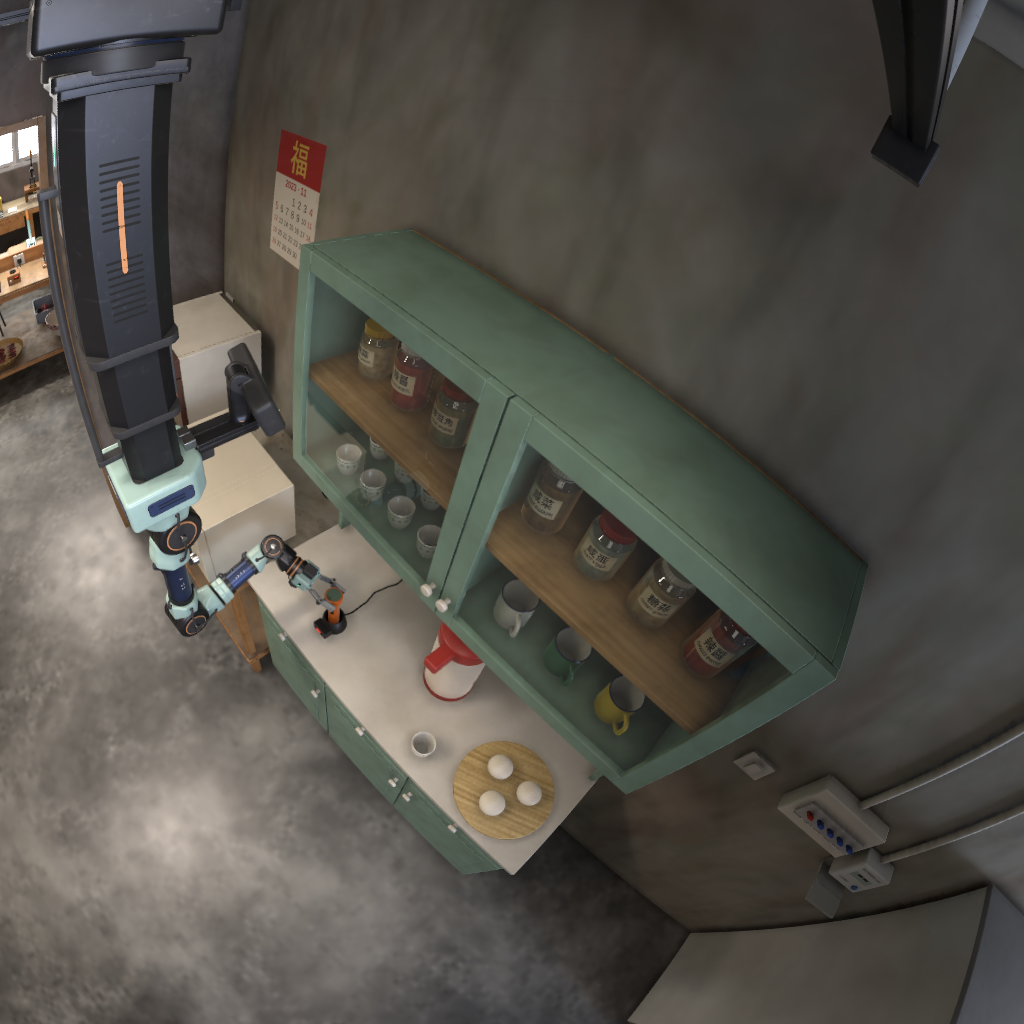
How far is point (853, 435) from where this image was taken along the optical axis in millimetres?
699

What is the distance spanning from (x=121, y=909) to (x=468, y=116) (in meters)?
2.782

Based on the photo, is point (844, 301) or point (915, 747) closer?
point (844, 301)

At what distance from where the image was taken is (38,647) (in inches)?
68.21

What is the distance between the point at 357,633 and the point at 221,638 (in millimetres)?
1076

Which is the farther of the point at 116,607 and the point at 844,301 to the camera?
the point at 116,607

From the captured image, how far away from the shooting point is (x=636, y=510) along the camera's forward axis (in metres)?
0.682

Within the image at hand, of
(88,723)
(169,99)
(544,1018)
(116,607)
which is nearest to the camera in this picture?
(169,99)

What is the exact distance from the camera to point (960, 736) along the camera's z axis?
0.715 meters

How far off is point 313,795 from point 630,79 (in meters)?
2.442

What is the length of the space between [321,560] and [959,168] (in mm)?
1876

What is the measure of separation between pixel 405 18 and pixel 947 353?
1.277 meters

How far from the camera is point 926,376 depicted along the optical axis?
22.85 inches

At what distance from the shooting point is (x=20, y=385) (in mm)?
2607

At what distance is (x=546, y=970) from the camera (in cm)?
157.7

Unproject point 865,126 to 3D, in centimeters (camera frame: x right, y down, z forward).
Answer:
(48.8, -53.2, 47.0)

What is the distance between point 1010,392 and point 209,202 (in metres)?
2.444

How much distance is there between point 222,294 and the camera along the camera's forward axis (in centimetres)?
179.6

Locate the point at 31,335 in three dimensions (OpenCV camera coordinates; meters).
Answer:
(-3.695, -1.357, 2.681)

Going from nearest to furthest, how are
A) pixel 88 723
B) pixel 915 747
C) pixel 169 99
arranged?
pixel 169 99, pixel 915 747, pixel 88 723

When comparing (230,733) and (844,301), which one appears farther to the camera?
(230,733)

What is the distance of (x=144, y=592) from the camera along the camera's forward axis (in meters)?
2.134

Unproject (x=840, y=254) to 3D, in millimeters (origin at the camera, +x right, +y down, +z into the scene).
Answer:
(474, -371, 592)
